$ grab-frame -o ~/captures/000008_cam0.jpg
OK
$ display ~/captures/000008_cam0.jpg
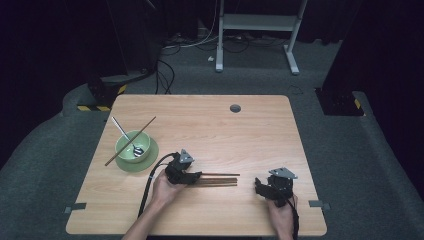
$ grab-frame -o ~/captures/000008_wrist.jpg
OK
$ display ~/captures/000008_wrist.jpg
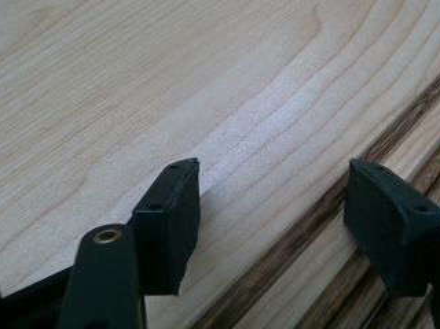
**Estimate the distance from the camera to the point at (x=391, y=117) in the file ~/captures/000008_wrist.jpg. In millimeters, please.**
118 mm

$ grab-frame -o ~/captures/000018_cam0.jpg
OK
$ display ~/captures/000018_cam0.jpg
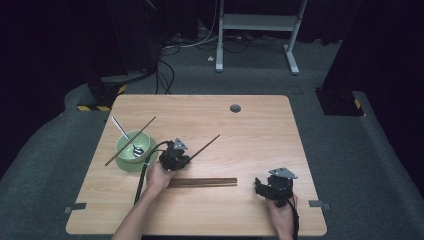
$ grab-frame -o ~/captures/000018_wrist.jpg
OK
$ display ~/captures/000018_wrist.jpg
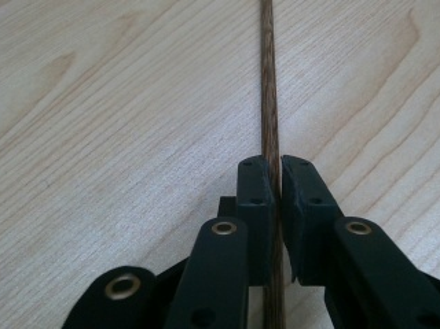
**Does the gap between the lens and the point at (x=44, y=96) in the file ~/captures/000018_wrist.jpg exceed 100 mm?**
Yes

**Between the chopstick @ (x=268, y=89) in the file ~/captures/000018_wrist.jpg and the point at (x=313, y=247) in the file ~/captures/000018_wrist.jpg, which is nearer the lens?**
The point at (x=313, y=247) in the file ~/captures/000018_wrist.jpg

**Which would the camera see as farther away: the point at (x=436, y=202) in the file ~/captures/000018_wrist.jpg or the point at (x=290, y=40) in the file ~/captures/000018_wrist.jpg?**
The point at (x=290, y=40) in the file ~/captures/000018_wrist.jpg

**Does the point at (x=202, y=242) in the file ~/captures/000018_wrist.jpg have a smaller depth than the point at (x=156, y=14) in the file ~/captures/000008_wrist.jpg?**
Yes

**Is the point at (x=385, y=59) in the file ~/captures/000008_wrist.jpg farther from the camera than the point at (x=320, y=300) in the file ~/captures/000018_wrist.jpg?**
Yes

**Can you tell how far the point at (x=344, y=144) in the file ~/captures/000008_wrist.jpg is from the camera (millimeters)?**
115 mm

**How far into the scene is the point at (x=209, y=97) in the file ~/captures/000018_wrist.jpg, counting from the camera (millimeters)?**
129 mm

